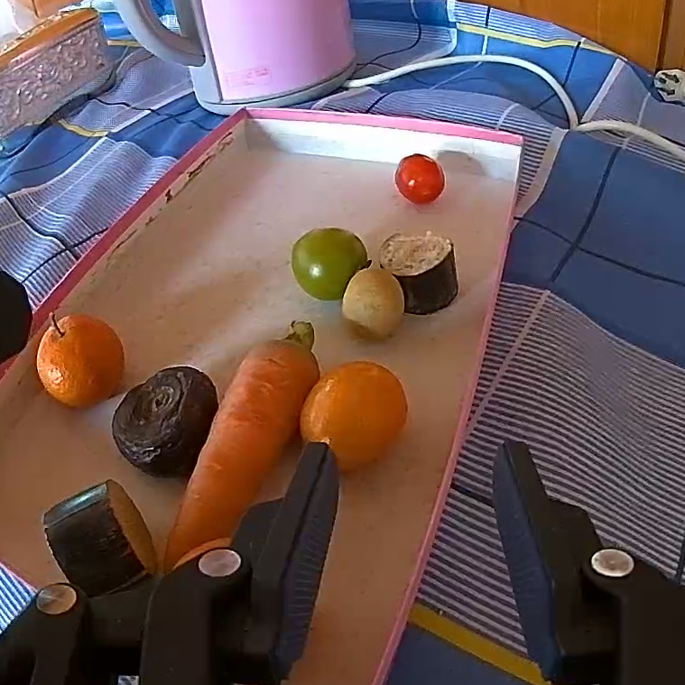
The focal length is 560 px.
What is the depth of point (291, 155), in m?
0.343
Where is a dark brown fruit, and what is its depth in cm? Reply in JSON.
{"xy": [162, 418], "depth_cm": 17.7}
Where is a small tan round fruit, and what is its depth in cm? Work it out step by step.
Location: (373, 303)
Edge pixels: (359, 333), (389, 272)
Size in the image = √((389 - 359)² + (333 - 272)²) = 68 px
Physical size ≈ 2.7 cm
Depth = focal length · physical size / size in the image = 560 · 2.7 / 68 = 22.2 cm
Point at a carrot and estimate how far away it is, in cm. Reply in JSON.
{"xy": [278, 373], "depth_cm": 18.8}
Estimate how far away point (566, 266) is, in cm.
27.4
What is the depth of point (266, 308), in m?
0.248
